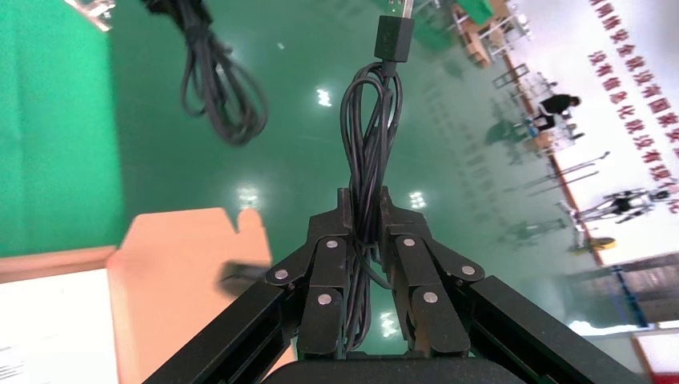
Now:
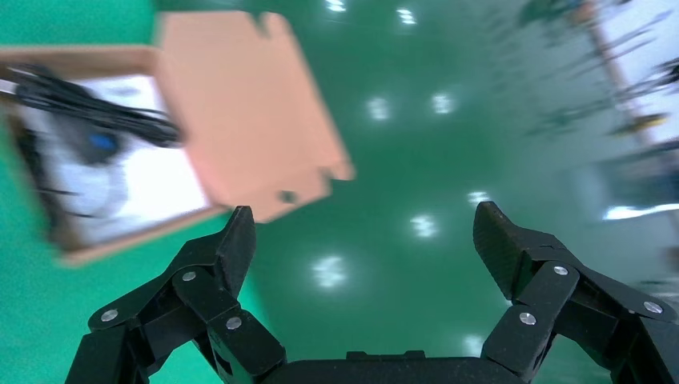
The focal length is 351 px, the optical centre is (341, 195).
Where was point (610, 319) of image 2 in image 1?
on the gripper
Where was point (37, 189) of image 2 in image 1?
out of view
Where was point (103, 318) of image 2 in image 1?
on the gripper
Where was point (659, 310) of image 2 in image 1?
on the gripper
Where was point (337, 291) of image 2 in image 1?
out of view
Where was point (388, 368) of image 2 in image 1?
on the gripper
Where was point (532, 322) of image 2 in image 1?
on the gripper
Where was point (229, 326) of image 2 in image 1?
on the gripper
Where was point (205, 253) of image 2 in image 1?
on the gripper
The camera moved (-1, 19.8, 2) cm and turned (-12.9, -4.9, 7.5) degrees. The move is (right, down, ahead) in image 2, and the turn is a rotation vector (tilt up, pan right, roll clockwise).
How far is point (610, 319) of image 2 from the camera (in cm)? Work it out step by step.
Match in image 1: it moves with the camera, so can't triangulate
Depth by eye ≈ 9.1 cm
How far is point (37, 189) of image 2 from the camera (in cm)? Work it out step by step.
Match in image 1: out of view, so can't triangulate
Depth by eye ≈ 39.2 cm
